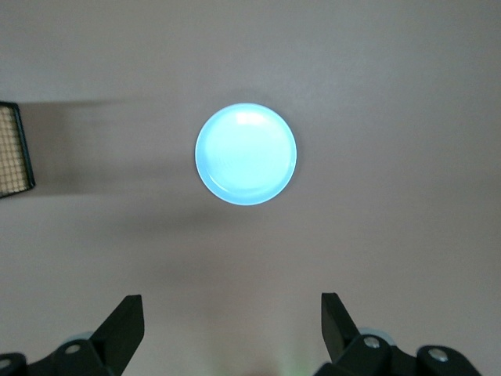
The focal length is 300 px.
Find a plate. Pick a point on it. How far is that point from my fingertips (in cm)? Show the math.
Where the fingertips would meet: at (232, 299), depth ≈ 16.4 cm
Plate: at (245, 155), depth ≈ 57.0 cm
Forward = object depth − fingertip depth = 57.0 − 16.4 = 40.6 cm
Right of the fingertips ≈ -0.2 cm
Down from the fingertips ≈ -12.3 cm
Distance = √(forward² + right² + down²) = √(40.6² + (-0.2)² + (-12.3)²) = 42.4 cm
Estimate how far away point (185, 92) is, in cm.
54.5
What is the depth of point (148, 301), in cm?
63.8
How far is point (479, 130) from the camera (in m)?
0.563
